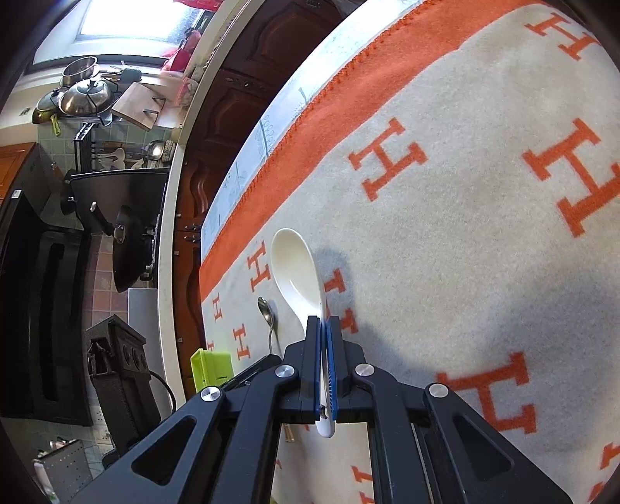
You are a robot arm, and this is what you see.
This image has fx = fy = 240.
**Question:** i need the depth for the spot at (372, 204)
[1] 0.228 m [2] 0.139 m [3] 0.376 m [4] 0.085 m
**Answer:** 2

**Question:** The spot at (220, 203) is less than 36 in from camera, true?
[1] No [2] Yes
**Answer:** 2

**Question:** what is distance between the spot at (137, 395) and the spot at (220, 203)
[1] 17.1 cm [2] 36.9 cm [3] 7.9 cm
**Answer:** 2

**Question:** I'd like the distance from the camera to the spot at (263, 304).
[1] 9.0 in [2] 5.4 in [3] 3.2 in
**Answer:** 1

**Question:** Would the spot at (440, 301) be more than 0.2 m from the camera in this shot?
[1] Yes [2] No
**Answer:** 2

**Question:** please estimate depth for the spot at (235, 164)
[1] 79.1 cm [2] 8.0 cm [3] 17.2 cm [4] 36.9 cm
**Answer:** 4

